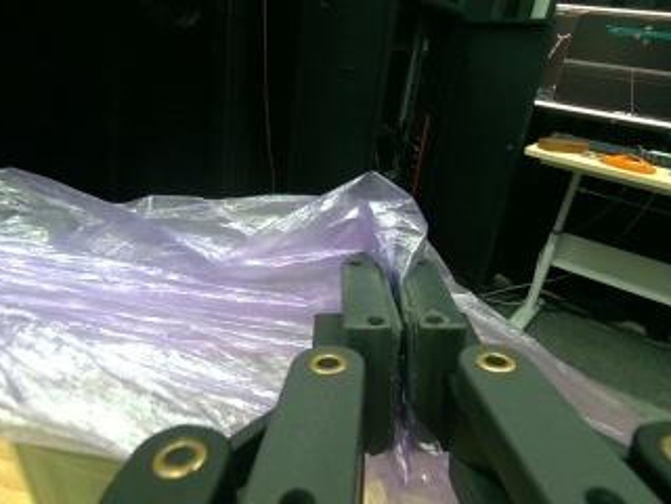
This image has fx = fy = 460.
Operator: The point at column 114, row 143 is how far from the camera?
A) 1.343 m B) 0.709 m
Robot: A) 1.343 m
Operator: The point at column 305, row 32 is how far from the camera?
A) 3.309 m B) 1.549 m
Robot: B) 1.549 m
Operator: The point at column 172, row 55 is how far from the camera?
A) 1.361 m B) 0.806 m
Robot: A) 1.361 m
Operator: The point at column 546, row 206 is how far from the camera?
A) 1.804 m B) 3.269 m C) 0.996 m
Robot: A) 1.804 m
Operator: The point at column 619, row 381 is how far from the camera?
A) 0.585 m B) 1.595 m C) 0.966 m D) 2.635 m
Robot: B) 1.595 m
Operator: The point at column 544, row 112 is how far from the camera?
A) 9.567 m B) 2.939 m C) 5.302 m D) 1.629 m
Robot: D) 1.629 m
